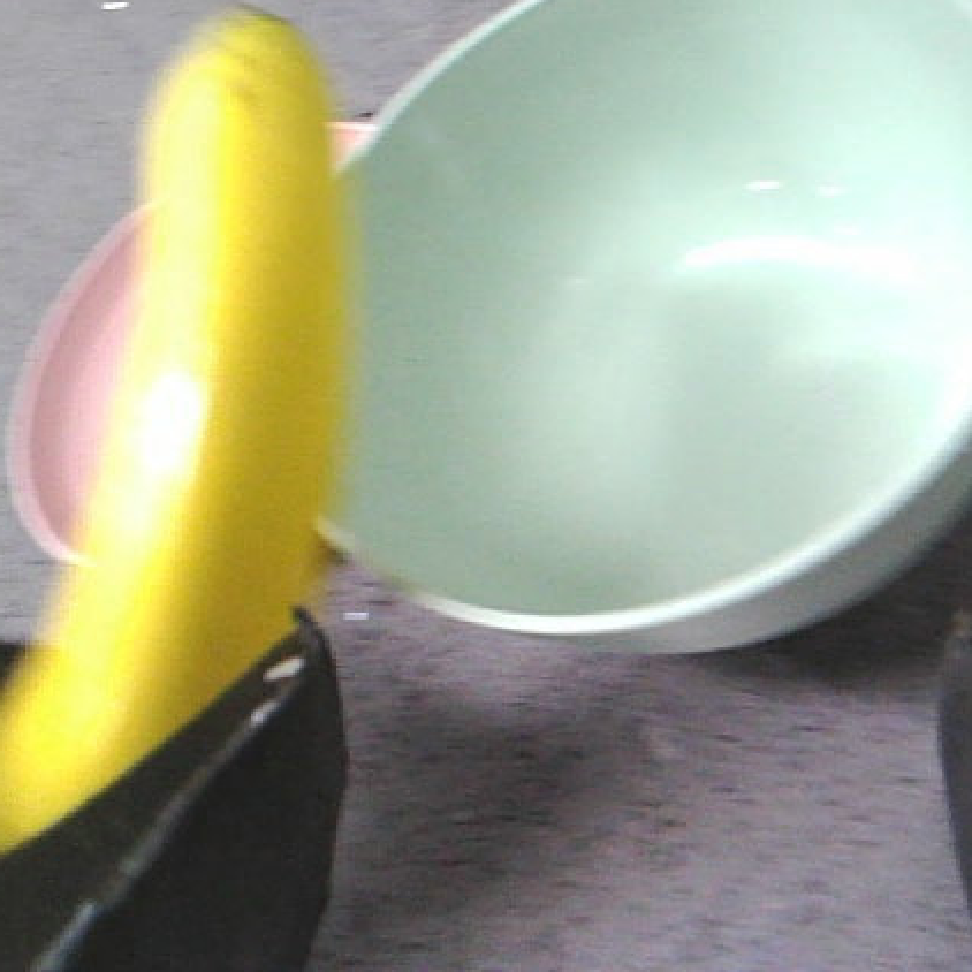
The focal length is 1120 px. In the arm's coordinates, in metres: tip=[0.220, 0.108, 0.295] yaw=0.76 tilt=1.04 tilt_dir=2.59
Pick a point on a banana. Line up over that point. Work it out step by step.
Banana: at (210, 494)
Where the gripper would land: (969, 962)
Gap right in the image ~ -0.086 m
Gap up in the image ~ 0.059 m
Image right, in the arm's axes = (cos(yaw), sin(yaw)) = (cos(0.76), sin(0.76)) = (0.725, 0.689)
Image up, in the arm's axes = (-sin(yaw), cos(yaw)) = (-0.689, 0.725)
Move = gap right * image right + gap up * image up = -0.086 * (0.725, 0.689) + 0.059 * (-0.689, 0.725) = (-0.103, -0.016) m
New position = tip + move = (0.220, 0.108) + (-0.103, -0.016) = (0.117, 0.092) m
Length of the move = sqrt((-0.103)**2 + (-0.016)**2) = 0.104 m
Already lined up (within 0.02 m)? 0.104 >= 0.02, so no
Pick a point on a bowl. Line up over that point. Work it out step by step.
Bowl: at (712, 256)
Where the gripper would land: (969, 962)
Gap right in the image ~ -0.032 m
Gap up in the image ~ 0.200 m
Image right, in the arm's axes = (cos(yaw), sin(yaw)) = (cos(0.76), sin(0.76)) = (0.725, 0.689)
Image up, in the arm's axes = (-sin(yaw), cos(yaw)) = (-0.689, 0.725)
Move = gap right * image right + gap up * image up = -0.032 * (0.725, 0.689) + 0.200 * (-0.689, 0.725) = (-0.161, 0.123) m
New position = tip + move = (0.220, 0.108) + (-0.161, 0.123) = (0.059, 0.231) m
Length of the move = sqrt((-0.161)**2 + 0.123**2) = 0.203 m
Already lined up (within 0.02 m)? 0.203 >= 0.02, so no
